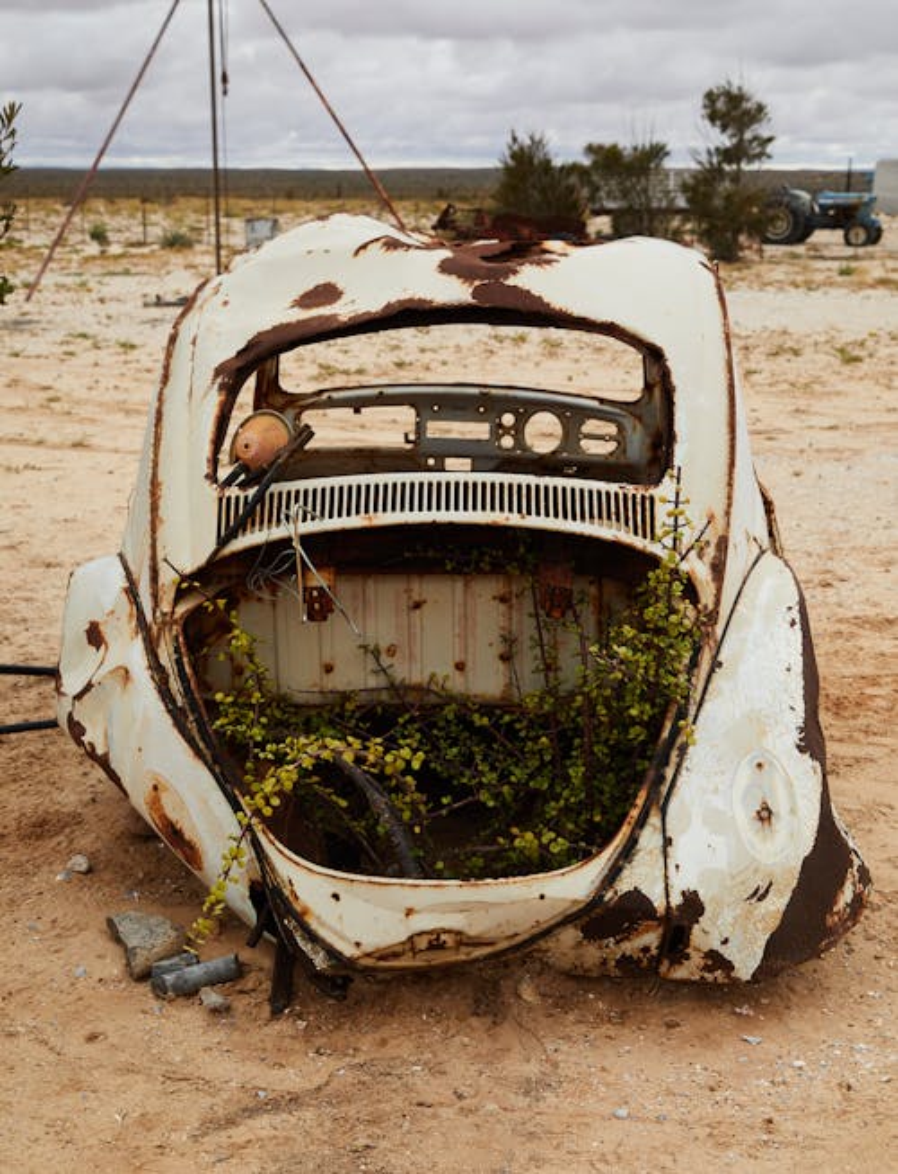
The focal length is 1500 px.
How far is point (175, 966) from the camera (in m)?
3.856
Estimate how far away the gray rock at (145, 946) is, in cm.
394.3
